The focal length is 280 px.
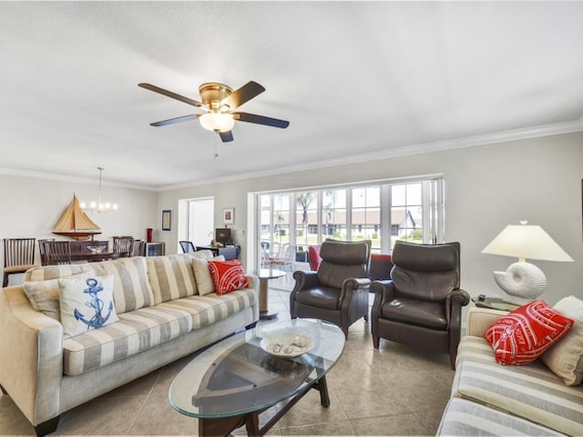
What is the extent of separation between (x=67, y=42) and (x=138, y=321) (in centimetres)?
194

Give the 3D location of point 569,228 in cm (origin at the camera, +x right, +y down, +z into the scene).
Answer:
(292, 10, 298)

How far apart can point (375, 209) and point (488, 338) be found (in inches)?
111

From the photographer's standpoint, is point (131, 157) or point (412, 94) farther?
point (131, 157)

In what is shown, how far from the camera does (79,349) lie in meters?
1.65

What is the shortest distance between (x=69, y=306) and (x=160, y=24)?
6.26 ft

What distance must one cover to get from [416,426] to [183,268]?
8.04ft

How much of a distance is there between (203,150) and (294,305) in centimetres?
254

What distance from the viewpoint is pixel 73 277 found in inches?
80.2

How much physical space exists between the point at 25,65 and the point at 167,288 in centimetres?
208

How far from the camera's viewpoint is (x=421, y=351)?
278 centimetres

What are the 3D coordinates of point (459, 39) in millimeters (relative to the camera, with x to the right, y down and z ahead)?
(1018, -1089, 1703)

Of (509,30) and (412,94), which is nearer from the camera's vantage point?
(509,30)

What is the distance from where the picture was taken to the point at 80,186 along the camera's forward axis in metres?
6.11

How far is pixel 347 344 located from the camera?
9.56ft

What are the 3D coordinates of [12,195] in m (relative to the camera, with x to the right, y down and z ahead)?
(-5.35, -0.44, 5.17)

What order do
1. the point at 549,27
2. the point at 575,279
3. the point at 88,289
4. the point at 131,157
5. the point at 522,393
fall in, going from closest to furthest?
the point at 522,393
the point at 549,27
the point at 88,289
the point at 575,279
the point at 131,157

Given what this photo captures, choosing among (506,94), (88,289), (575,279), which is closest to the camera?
(88,289)

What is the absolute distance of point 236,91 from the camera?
1854 mm

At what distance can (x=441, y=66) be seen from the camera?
77.8 inches

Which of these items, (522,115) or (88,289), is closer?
(88,289)

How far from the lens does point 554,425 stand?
3.72 feet

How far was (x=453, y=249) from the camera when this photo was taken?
290 centimetres
